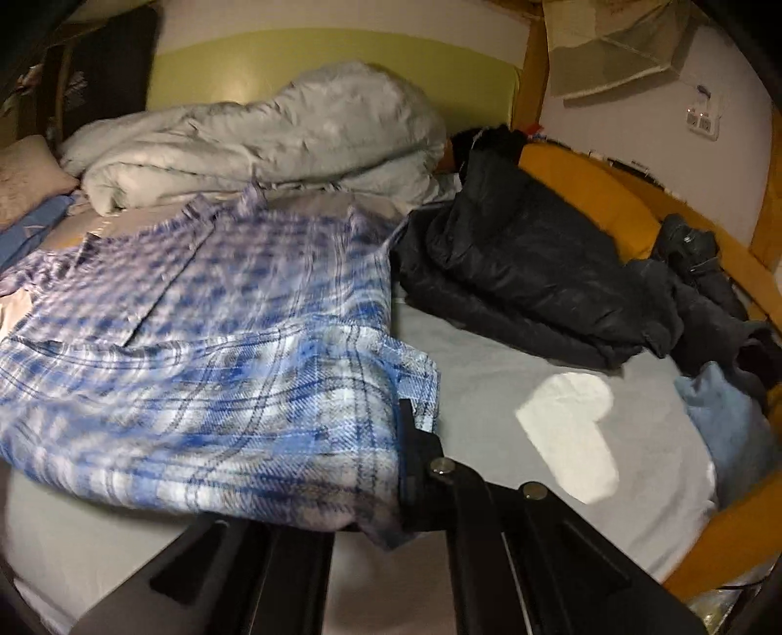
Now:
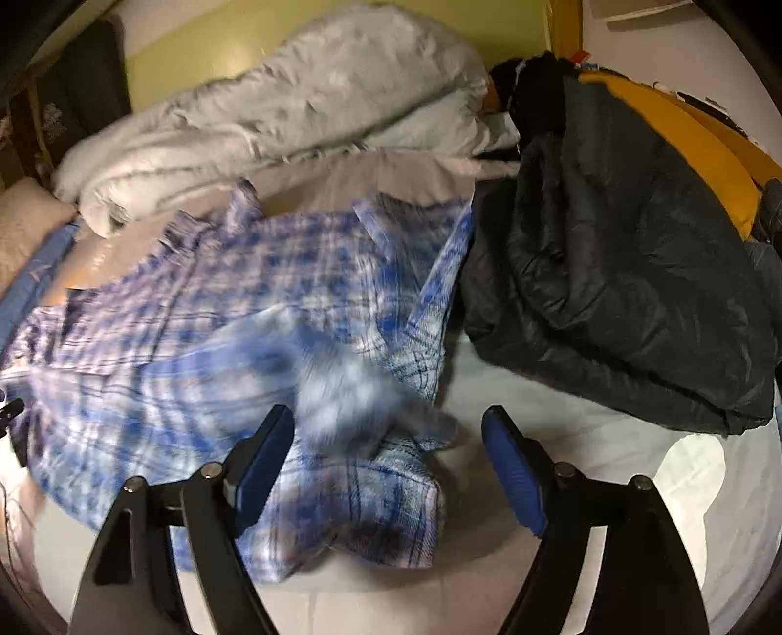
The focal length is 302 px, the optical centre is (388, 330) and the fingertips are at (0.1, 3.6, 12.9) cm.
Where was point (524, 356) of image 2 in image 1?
[432, 292]
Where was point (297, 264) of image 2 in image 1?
[292, 237]
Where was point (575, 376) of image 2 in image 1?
[465, 310]
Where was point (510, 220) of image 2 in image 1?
[429, 222]
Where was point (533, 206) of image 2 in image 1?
[444, 218]
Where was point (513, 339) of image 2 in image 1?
[427, 282]
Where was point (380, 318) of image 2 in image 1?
[349, 271]
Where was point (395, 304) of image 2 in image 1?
[361, 263]
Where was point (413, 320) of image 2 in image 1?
[371, 271]
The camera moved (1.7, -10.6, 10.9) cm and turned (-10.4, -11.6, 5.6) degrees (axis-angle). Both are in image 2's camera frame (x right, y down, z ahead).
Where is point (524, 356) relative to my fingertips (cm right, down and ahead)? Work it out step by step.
In image 1: (432, 292)
Lens distortion: small
Corrected for the turn = (432, 292) rotated by (10.4, 11.6, -5.6) degrees = (493, 223)
Shift in y = 223 - 356 = -133 px
Pixels from centre = 223 - 330 = -107 px
Depth = (focal length * move down - pixels from centre * move ahead) / shift = (302 * (-10.6) - (-107) * 10.9) / (-133) = (-3201.2 - (-1166.3)) / (-133) = -2034.9 / (-133) = 15.3 cm
Right of the camera ~ 7.5 cm
Down from the camera ~ 1.4 cm
Offset = (right, down, depth) - fingertips = (7.5, 1.4, 15.3) - (0.1, 3.6, 12.9) = (7.4, -2.2, 2.4) cm
Between the fingers? no
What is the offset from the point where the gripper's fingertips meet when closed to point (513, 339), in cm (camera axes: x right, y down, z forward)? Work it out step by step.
In image 1: (427, 282)
Lens distortion: small
Corrected for the turn = (427, 282) rotated by (10.4, 11.6, -5.6) degrees = (487, 212)
Shift in y = 212 - 339 = -127 px
Pixels from centre = 212 - 330 = -118 px
Depth = (focal length * move down - pixels from centre * move ahead) / shift = (302 * (-10.6) - (-118) * 10.9) / (-127) = (-3201.2 - (-1286.2)) / (-127) = -1915 / (-127) = 15.1 cm
Right of the camera ~ 6.6 cm
Down from the camera ~ 0.5 cm
Offset = (right, down, depth) - fingertips = (6.6, 0.5, 15.1) - (0.1, 3.6, 12.9) = (6.5, -3.1, 2.2) cm
Between the fingers? no
